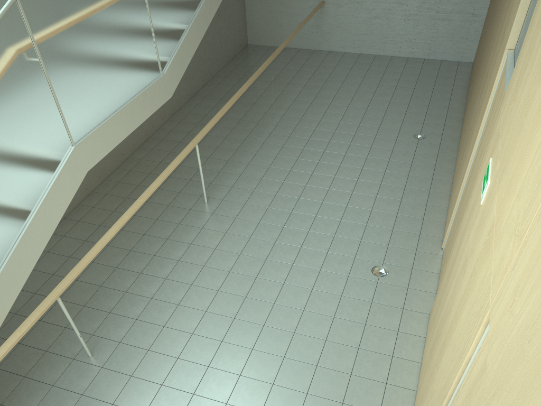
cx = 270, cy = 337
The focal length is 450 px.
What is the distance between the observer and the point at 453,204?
16.6ft

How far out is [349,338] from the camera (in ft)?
14.4

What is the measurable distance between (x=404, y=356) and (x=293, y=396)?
1.14 m

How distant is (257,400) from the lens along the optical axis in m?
3.97

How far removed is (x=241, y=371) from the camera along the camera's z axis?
4182 mm

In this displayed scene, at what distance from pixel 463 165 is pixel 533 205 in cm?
399

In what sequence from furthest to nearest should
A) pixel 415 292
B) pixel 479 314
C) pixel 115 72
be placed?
pixel 415 292 → pixel 115 72 → pixel 479 314

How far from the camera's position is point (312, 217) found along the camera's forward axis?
5.68 metres

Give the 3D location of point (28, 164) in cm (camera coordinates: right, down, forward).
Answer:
(-179, -128, 331)

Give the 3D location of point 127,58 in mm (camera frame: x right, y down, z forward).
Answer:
(-1294, -2516, 4050)

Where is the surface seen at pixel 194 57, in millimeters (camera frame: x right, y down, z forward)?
(-1341, -4941, 7937)

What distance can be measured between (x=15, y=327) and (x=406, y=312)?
13.3 ft

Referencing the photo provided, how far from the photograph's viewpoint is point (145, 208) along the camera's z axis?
5.95 meters

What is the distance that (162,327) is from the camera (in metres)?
4.58

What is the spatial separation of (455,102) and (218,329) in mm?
6188

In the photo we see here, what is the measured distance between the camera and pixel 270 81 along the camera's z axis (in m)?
8.48

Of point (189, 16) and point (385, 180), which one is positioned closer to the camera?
point (189, 16)

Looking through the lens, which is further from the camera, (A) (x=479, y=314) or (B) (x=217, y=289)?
(B) (x=217, y=289)

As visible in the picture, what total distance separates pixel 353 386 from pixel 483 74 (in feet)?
13.5

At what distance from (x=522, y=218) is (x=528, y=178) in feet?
0.63

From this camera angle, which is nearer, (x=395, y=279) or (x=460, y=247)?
(x=460, y=247)

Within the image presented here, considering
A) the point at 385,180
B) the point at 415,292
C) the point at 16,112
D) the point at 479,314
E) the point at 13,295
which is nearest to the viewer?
the point at 479,314

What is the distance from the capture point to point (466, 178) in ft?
14.7
